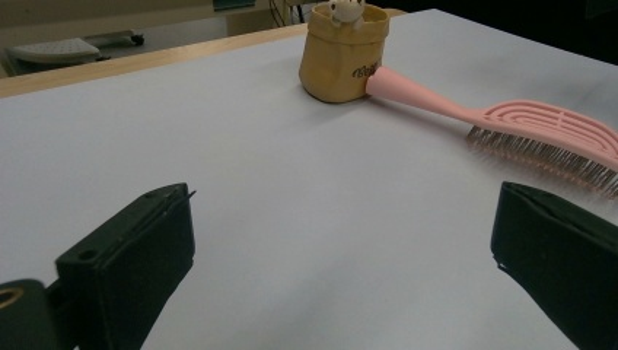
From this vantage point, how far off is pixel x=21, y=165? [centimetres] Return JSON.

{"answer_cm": 22.3}

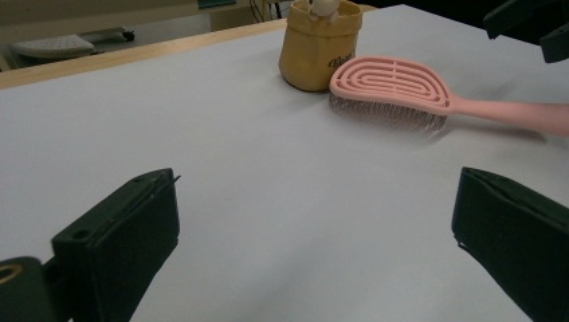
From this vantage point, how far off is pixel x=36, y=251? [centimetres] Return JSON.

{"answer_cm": 16.3}

